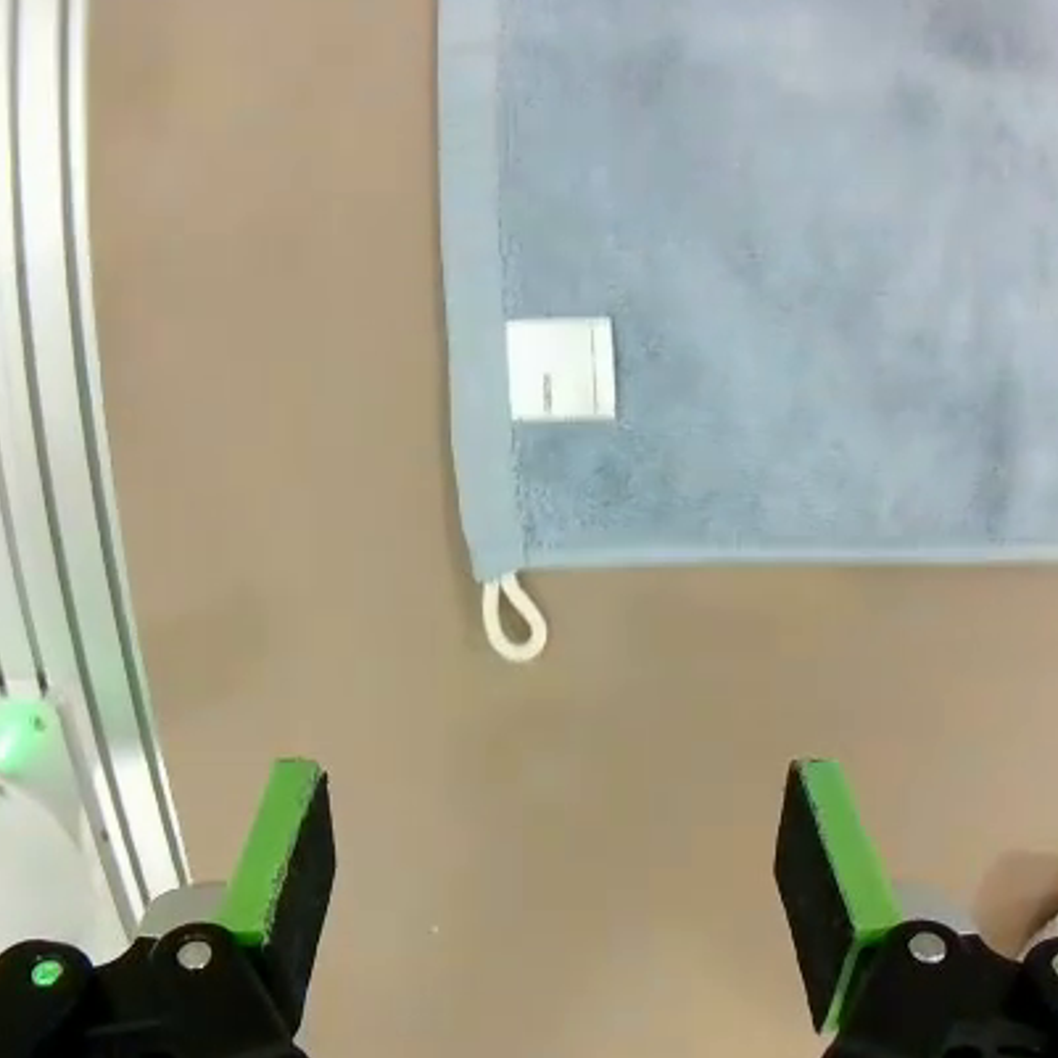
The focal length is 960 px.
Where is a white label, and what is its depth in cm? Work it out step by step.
Location: (560, 360)
Edges: (558, 317), (564, 420)
Apparent size = sqrt((564 - 558)**2 + (420 - 317)**2) = 103 px
True size ~ 3.2 cm
Distance from the camera = focal length * true size / apparent size = 960 * 3.2 / 103 = 29.8 cm
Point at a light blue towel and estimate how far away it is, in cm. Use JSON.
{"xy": [935, 193], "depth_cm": 27.3}
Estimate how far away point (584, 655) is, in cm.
32.9
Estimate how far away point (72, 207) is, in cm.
41.3
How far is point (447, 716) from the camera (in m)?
0.34
